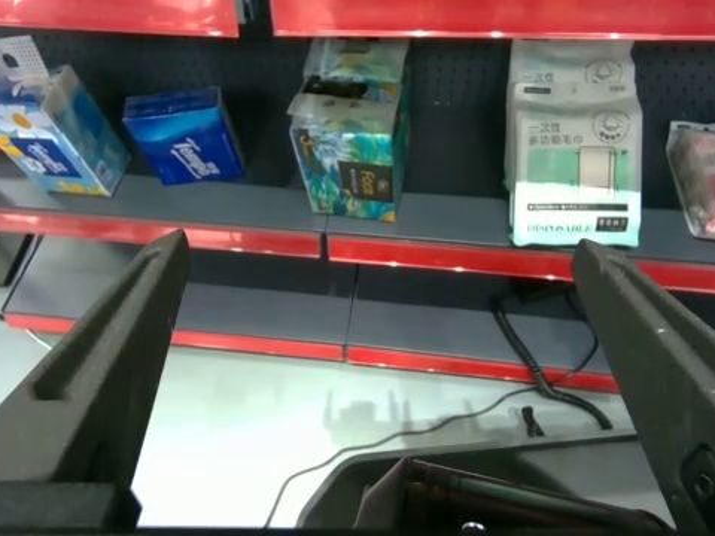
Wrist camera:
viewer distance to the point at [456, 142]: 33.1 inches
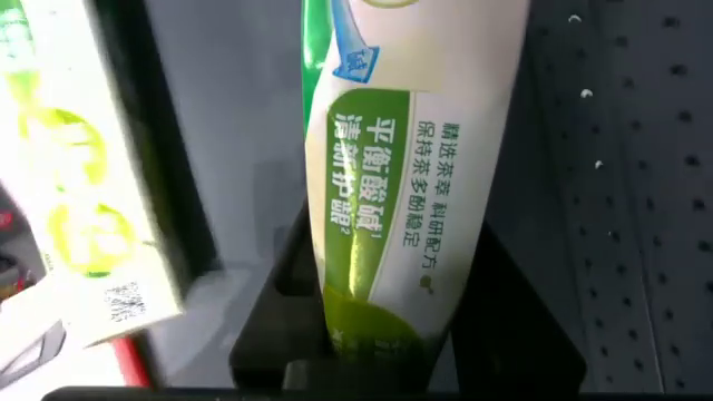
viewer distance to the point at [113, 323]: 5.3 inches
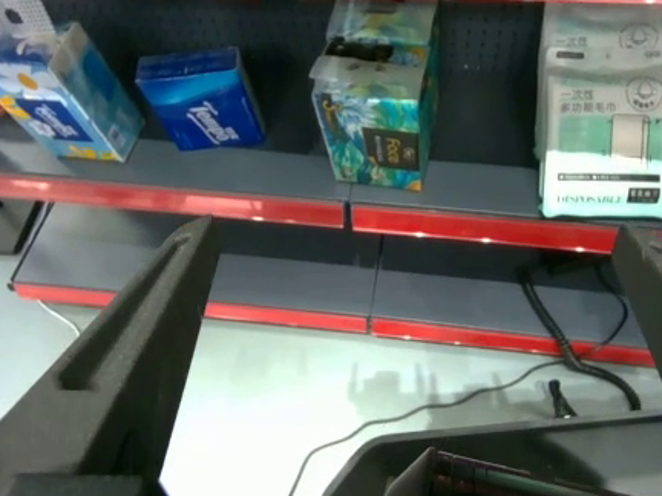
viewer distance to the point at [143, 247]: 49.7 inches
